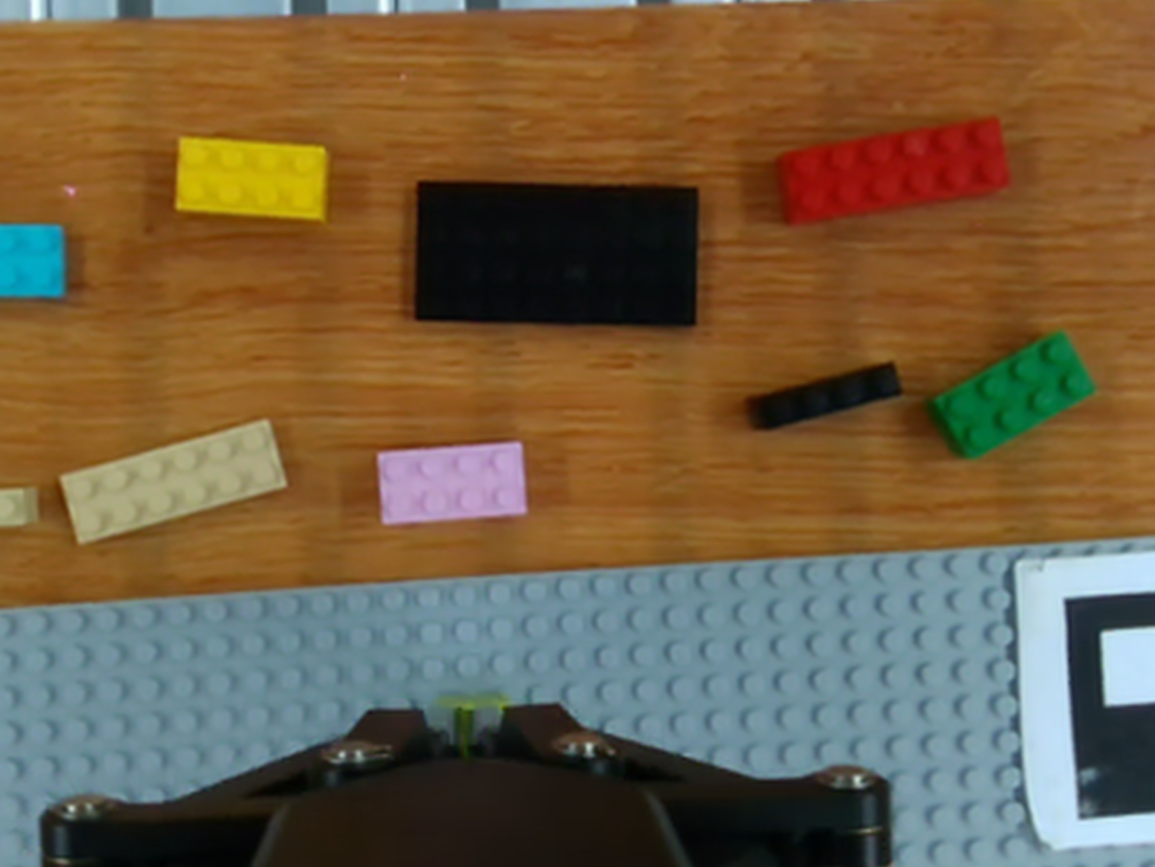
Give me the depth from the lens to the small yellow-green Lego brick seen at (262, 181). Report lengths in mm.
The depth is 291 mm.
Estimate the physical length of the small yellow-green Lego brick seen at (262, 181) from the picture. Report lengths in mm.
32 mm end to end.
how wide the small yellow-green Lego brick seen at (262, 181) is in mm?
That'd be about 16 mm.
